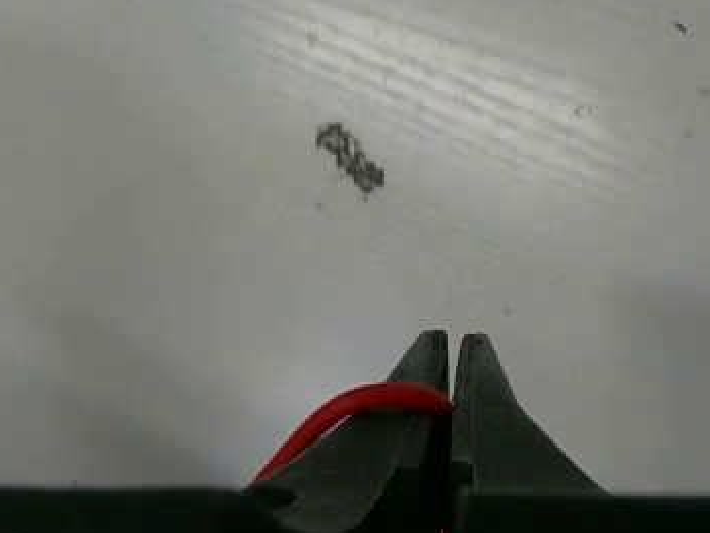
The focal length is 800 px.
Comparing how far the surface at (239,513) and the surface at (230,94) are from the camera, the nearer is the surface at (239,513).
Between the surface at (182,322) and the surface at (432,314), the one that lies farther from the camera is the surface at (182,322).
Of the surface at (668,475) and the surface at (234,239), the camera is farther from the surface at (234,239).
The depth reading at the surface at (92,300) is 12.8 in.
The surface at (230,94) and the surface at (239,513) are 10.3 in apart.
